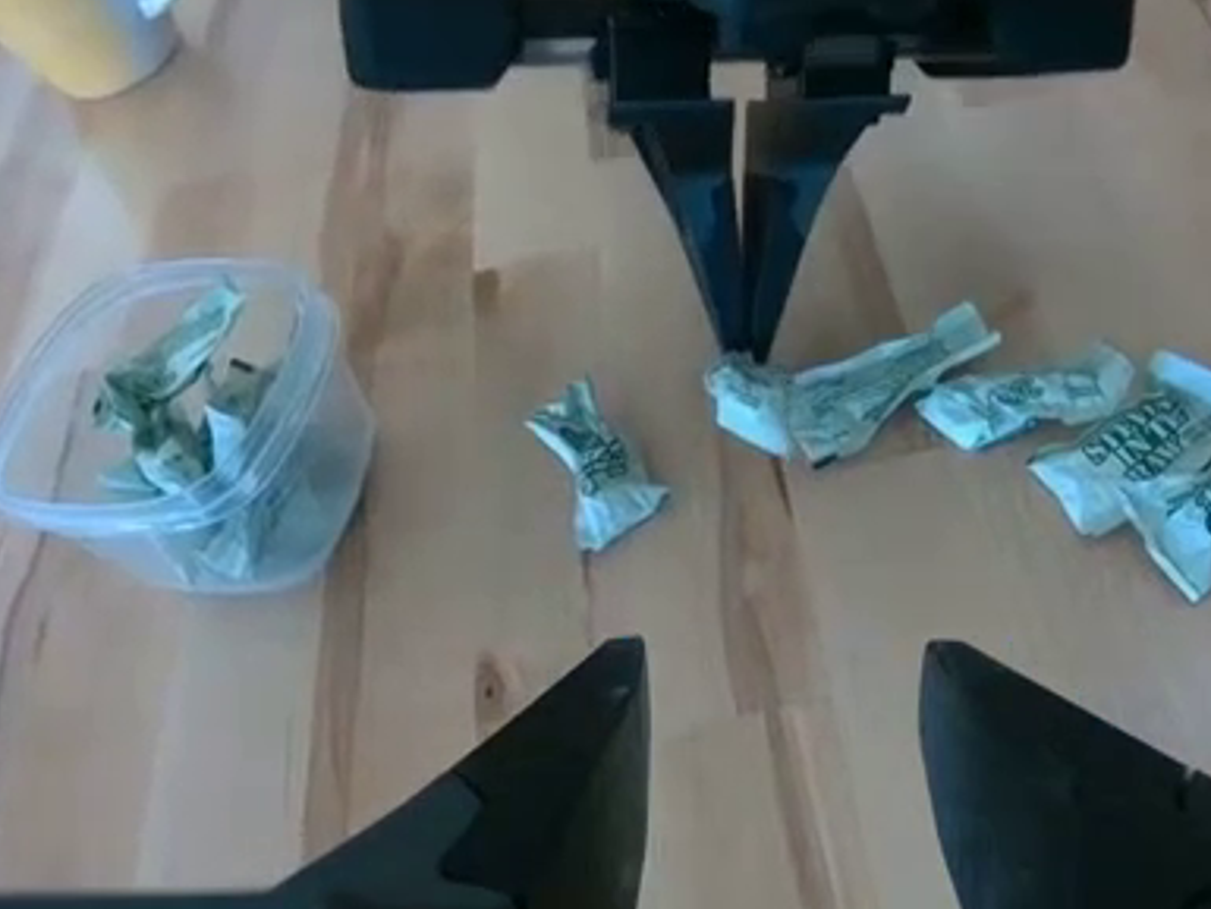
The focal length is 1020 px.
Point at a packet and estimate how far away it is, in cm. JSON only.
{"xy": [1199, 416], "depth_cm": 25.3}
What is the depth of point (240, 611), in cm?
28.4
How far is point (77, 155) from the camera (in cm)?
43.5
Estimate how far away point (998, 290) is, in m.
0.30
